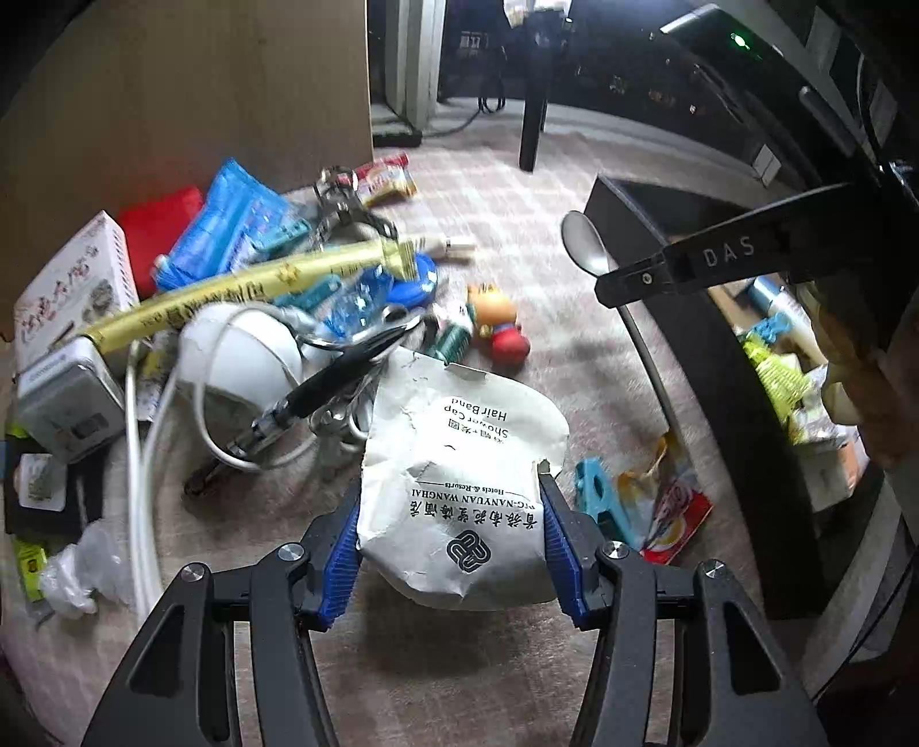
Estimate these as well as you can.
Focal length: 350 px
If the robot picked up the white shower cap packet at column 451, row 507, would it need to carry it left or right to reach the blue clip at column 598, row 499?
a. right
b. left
a
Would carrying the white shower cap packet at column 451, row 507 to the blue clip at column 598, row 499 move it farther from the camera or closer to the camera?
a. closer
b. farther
b
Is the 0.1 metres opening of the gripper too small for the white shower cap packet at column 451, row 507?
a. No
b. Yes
a
